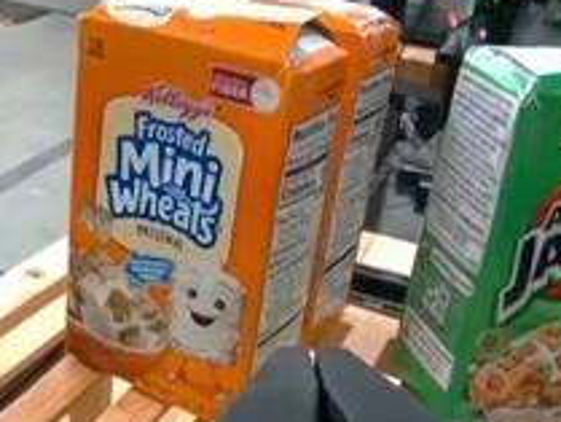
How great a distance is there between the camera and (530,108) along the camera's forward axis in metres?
0.24

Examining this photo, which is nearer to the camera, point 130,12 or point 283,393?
point 283,393

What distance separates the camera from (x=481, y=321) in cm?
27.0

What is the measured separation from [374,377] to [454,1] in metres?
2.15

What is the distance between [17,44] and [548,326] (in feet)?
14.89

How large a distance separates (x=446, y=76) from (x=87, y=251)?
4.605 ft

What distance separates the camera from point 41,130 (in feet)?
10.99

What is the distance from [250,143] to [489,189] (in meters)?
0.07

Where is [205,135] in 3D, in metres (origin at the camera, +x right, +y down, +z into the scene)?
(-0.022, -0.022, 0.252)

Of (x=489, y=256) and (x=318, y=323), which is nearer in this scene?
(x=489, y=256)

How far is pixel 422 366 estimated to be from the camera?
29.8 cm

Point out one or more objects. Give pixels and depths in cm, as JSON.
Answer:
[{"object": "orange boxes", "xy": [183, 189], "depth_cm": 26.0}, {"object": "green box", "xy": [559, 235], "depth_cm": 25.9}]

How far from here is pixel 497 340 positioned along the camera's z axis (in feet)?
0.90

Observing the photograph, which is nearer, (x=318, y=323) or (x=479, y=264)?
(x=479, y=264)

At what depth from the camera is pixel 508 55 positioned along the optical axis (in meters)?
0.27

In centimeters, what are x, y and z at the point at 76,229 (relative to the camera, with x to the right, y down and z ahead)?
(-6.7, 0.6, 28.3)

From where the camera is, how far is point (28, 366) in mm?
298

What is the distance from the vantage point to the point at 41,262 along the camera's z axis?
0.36 metres
